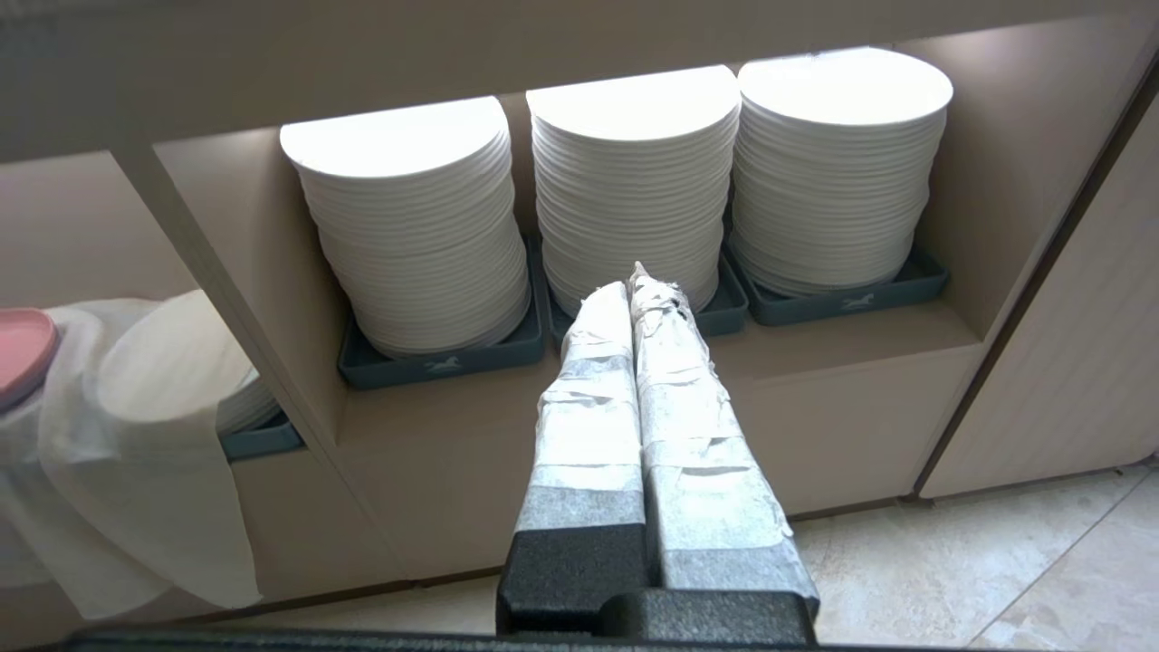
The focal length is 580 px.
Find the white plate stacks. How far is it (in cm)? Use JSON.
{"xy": [634, 180], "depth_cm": 60.4}
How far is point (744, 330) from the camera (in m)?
0.755
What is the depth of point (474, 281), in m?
0.684
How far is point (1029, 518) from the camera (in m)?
0.957
